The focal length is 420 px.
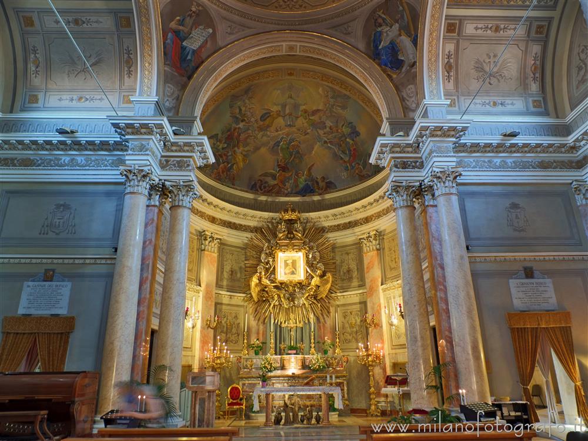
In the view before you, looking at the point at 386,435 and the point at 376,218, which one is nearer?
the point at 386,435

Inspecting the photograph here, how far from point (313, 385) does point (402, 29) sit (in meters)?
11.4

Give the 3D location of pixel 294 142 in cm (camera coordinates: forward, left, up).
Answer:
(1803, -4, 334)

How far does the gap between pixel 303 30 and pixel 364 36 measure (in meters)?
1.98

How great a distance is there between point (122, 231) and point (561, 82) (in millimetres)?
12518

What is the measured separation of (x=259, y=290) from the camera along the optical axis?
16391mm

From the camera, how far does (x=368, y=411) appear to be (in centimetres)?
1420

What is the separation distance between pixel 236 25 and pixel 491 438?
41.3 feet

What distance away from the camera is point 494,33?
1151 centimetres

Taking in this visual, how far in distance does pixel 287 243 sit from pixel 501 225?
8.16 metres

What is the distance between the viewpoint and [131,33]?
1130 cm

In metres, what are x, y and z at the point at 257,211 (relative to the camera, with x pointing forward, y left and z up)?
(17.52, 1.51, 0.38)

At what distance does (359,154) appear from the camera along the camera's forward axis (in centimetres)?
1728

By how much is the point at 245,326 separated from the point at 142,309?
21.6ft

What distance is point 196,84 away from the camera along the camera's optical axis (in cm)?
1248

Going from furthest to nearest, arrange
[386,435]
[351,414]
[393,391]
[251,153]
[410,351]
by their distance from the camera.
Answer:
[251,153] > [351,414] > [393,391] > [410,351] > [386,435]

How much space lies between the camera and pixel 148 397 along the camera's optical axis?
8531 millimetres

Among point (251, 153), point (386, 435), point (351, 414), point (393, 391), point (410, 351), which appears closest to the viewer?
point (386, 435)

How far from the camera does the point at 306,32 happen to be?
13414 millimetres

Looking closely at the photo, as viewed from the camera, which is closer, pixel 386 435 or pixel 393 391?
pixel 386 435

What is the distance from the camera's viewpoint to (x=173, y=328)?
33.6 feet

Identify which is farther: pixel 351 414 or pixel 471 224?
pixel 351 414

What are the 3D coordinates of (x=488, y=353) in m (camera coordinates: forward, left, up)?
(9.83, -4.56, -3.10)
